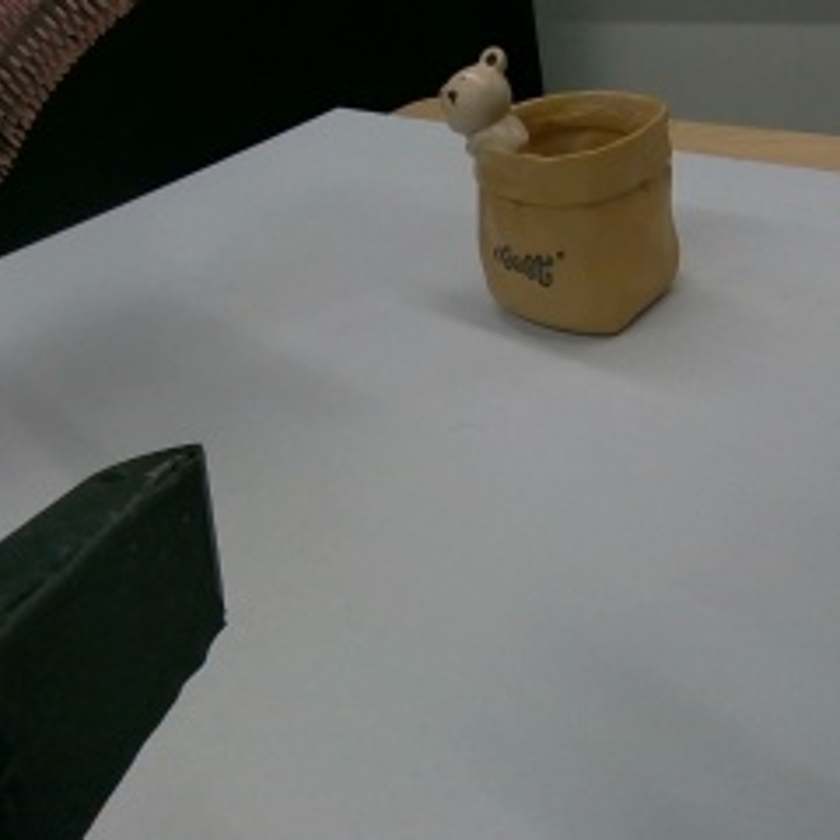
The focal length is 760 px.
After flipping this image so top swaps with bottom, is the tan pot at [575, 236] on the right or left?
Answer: right
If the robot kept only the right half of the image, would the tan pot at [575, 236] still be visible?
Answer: yes
